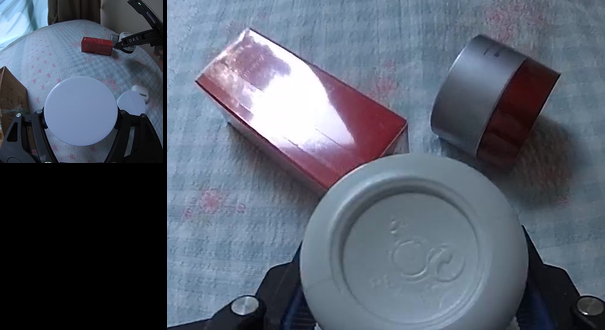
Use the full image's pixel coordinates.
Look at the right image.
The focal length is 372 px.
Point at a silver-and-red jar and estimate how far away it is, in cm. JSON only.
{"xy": [496, 107], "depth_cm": 14.5}
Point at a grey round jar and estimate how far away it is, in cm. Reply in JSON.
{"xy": [411, 262], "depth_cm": 8.4}
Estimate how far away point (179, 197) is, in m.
0.169
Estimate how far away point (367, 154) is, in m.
0.139
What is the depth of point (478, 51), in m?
0.157
